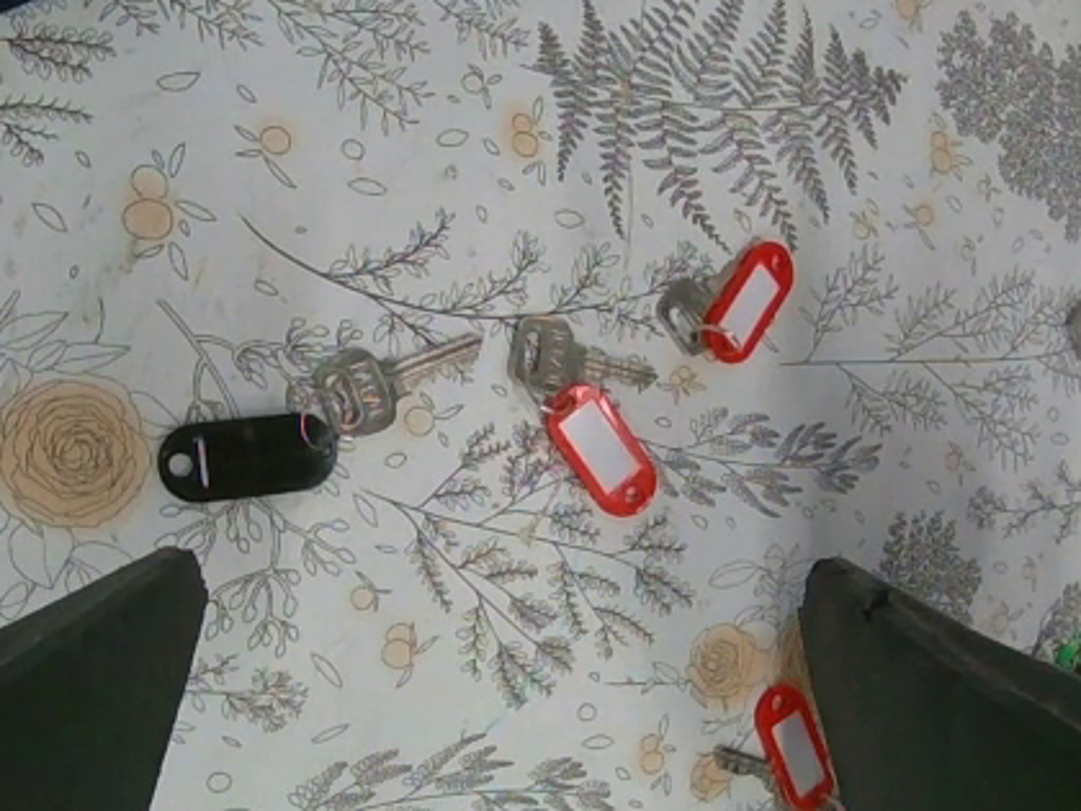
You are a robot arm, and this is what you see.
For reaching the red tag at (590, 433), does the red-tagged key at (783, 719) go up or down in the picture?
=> up
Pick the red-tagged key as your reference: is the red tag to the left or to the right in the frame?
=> left
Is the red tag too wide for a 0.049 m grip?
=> no
